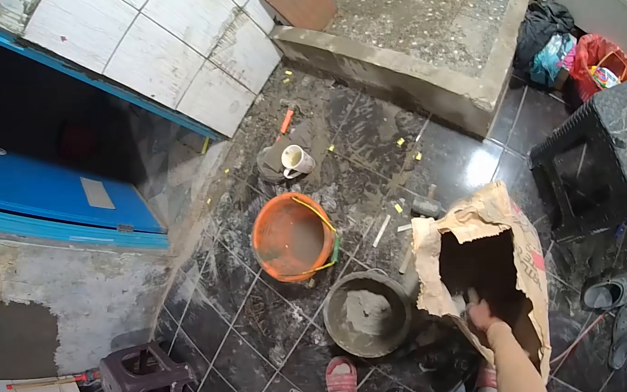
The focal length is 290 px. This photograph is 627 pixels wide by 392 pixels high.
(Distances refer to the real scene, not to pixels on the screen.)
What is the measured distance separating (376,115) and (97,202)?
136.7 cm

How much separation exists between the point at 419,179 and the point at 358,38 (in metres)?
0.66

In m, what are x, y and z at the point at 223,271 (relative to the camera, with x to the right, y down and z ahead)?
(-0.430, 0.357, 1.279)

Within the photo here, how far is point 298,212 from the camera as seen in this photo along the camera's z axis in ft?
3.45

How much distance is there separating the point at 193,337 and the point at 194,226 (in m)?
0.62

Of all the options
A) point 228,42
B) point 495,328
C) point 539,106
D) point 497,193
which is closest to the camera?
point 497,193

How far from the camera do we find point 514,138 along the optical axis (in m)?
0.82

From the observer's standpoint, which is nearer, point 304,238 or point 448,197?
point 448,197

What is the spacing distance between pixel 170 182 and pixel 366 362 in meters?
1.40

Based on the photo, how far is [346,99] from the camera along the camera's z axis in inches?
44.76

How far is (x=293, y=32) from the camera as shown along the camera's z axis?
3.541 ft

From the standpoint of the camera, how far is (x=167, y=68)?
0.87 meters

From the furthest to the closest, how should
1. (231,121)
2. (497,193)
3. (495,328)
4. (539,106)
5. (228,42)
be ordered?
(231,121) > (228,42) > (539,106) > (495,328) > (497,193)

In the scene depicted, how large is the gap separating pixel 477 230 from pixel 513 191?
59.2 centimetres

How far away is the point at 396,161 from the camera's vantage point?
39.58 inches

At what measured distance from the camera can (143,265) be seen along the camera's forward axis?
1239mm

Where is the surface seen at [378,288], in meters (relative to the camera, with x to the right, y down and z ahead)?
(0.205, 0.297, 0.861)

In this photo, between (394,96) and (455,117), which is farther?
(394,96)

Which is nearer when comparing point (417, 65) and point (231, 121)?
point (417, 65)

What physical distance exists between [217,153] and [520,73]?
4.550 feet

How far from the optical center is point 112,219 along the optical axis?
117.6 cm

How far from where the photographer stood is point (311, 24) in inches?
45.48

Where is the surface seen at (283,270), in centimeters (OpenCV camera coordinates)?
(-10.6, 25.6, 95.4)
